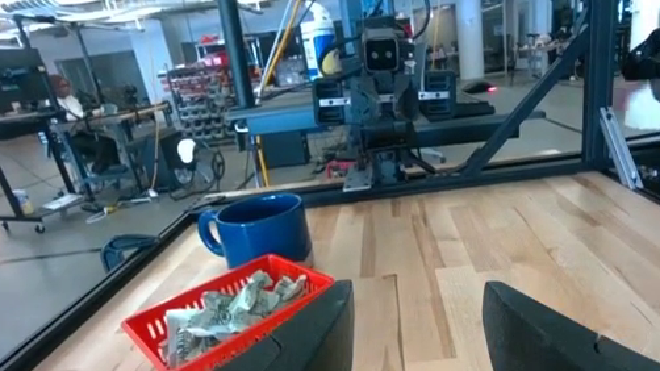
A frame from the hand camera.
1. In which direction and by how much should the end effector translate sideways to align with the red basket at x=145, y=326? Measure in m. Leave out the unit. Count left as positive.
+0.212
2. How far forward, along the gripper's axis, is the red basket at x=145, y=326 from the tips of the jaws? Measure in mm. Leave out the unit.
212
